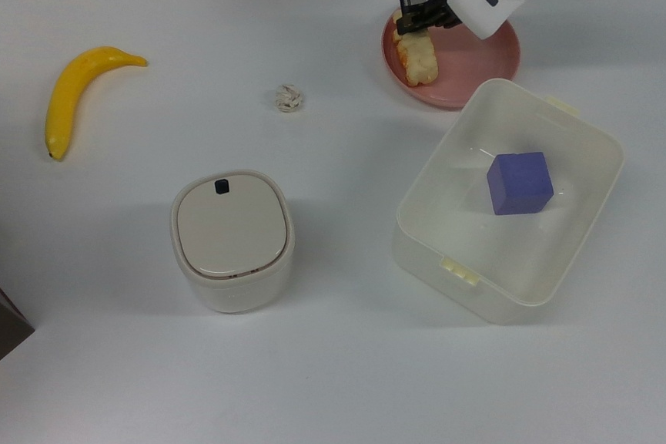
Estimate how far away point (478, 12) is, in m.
0.760
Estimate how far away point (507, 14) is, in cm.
77.2
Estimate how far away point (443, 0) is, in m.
0.839
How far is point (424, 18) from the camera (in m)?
0.903
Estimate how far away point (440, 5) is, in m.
0.861
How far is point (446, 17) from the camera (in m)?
0.899
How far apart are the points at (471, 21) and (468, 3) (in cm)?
2.1
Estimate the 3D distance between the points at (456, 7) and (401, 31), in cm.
20.4
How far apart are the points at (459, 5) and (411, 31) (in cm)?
20.7
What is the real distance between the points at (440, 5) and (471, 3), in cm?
10.9
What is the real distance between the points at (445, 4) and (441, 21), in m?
0.073
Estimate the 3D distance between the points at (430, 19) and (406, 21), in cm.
3.1
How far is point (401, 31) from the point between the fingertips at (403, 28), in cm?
1.4
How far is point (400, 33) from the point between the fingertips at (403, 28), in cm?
1.5
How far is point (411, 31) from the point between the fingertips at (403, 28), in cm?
1.7
